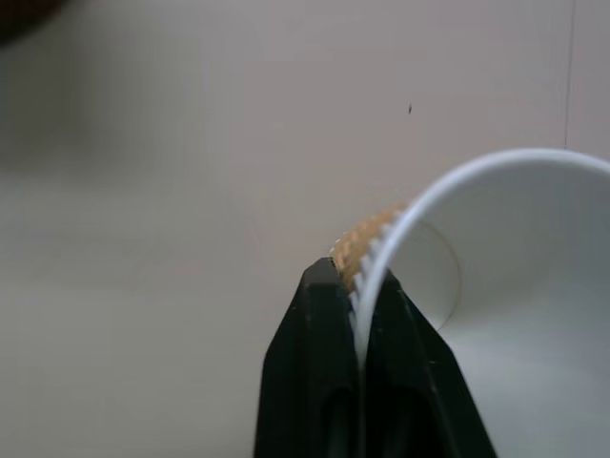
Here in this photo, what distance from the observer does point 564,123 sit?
20.6 cm

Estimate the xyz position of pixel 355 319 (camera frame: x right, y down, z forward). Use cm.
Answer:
(0.9, 1.5, 6.5)

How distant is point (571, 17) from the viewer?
0.687 ft

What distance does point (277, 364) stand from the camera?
6.1cm

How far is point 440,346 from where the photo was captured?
62 mm

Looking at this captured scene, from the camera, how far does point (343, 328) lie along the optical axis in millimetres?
61

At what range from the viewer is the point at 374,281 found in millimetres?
68

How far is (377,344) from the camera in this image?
6.1 centimetres

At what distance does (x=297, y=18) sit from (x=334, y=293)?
5.50 inches

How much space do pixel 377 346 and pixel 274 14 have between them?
0.149 meters

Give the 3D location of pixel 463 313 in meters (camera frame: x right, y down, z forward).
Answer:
(0.057, 0.028, 0.134)

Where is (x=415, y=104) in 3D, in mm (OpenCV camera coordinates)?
(53, -60, 177)

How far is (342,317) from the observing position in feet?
0.206

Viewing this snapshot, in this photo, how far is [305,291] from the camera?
0.069 metres
